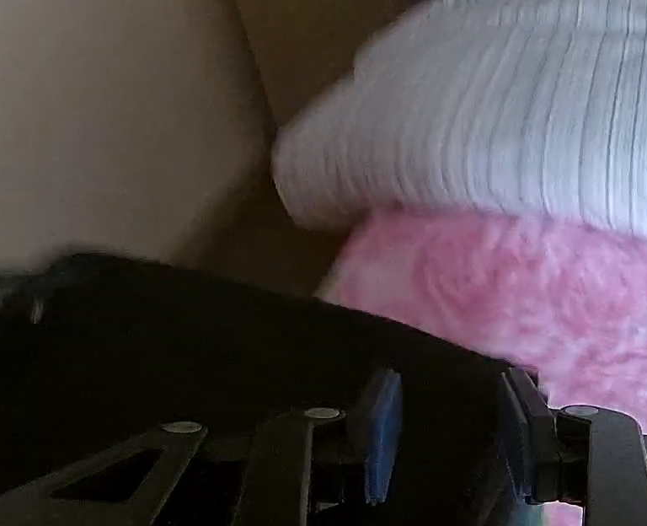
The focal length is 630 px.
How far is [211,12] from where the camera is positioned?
1518mm

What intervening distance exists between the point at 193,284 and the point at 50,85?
1143 millimetres

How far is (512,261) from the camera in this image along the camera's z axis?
0.55 meters

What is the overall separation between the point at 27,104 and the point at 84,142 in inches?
6.67

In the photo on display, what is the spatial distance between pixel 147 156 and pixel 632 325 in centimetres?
121.5

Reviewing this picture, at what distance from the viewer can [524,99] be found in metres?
0.55

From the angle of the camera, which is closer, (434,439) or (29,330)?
(434,439)

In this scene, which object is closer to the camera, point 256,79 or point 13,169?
point 13,169

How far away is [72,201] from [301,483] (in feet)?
4.36

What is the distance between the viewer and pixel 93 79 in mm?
1265

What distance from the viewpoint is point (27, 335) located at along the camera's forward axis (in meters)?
0.23

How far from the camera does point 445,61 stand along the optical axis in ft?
2.07

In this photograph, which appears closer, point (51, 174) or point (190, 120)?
point (51, 174)

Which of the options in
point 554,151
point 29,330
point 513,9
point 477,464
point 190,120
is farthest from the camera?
point 190,120

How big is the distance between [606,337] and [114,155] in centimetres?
117.1

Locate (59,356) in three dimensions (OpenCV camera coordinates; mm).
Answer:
(-101, 35, 223)

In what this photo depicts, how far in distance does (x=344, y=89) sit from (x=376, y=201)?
0.472 feet

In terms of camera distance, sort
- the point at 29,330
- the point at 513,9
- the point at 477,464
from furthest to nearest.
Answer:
the point at 513,9
the point at 29,330
the point at 477,464

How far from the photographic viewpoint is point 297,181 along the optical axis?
2.285 ft

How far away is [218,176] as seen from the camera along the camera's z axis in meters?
1.66

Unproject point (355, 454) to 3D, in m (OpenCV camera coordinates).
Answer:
(0.004, 0.029, 0.093)

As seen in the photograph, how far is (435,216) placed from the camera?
0.62 m

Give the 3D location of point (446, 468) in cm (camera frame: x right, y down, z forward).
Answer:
(2.7, 4.8, 13.9)
